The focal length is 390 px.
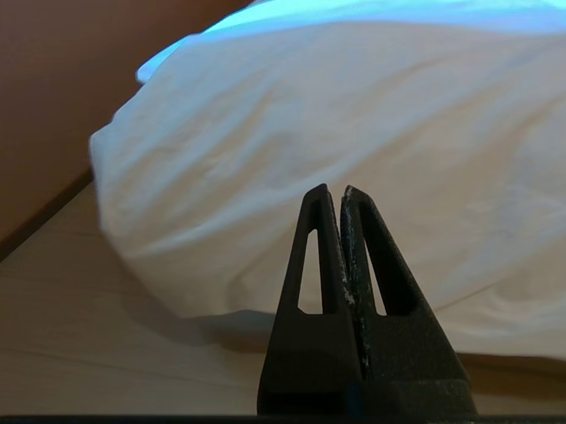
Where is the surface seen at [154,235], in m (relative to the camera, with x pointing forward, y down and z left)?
(0.555, 0.033, 0.177)

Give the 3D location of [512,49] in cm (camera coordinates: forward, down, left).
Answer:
(50.3, -22.2, -31.4)

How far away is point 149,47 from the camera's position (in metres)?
1.768

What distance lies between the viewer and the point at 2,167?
3.698 ft

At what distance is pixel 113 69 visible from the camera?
5.103 ft

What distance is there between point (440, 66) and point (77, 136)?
128.8 cm

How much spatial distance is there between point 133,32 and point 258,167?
1465 mm

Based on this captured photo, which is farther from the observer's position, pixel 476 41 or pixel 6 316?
pixel 6 316

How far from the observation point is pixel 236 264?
541mm

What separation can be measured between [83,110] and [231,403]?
3.741 feet

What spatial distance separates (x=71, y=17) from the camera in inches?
52.25

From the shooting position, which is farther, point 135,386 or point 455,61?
point 135,386

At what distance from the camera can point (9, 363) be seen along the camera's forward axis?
87.6cm

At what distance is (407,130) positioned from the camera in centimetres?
44.9

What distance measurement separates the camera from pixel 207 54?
1.904 feet

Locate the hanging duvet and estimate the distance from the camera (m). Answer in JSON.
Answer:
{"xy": [406, 146], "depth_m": 0.447}

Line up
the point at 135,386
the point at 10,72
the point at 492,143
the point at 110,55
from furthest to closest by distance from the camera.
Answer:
1. the point at 110,55
2. the point at 10,72
3. the point at 135,386
4. the point at 492,143

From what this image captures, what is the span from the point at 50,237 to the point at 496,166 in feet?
4.036
